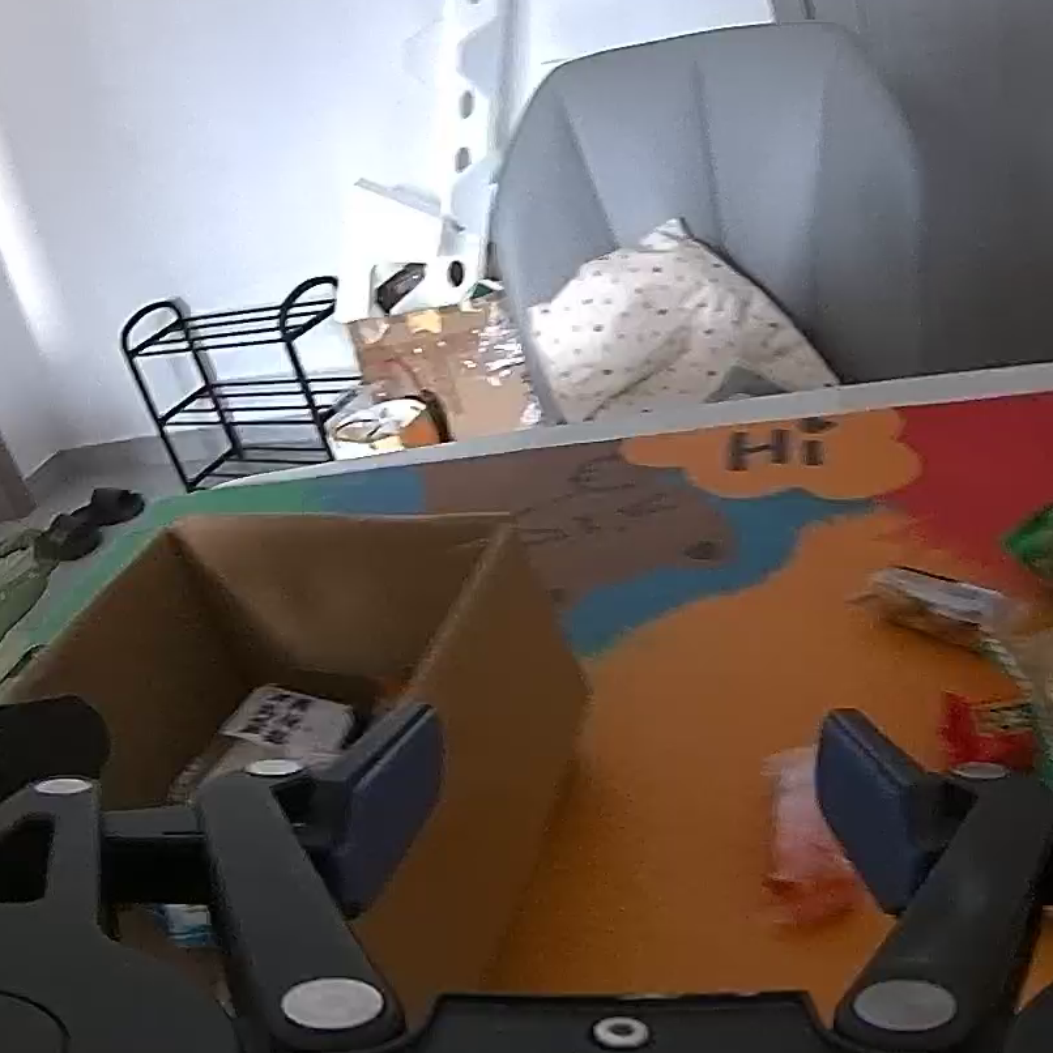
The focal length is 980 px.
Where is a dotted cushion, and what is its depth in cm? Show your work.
Location: (673, 308)
Edges: (526, 336), (774, 300)
Size in pixels = √((774 - 526)² + (336 - 300)²) = 251 px
Physical size ≈ 26.6 cm
Distance = focal length × physical size / size in pixels = 980 × 26.6 / 251 = 103.9 cm
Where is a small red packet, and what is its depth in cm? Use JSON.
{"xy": [987, 727], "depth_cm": 29.2}
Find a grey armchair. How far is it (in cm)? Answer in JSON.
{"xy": [712, 178], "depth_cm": 105.6}
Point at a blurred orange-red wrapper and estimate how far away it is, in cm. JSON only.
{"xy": [797, 844], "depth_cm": 27.0}
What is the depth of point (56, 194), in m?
2.253
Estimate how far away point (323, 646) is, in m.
0.359
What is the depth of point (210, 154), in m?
2.101
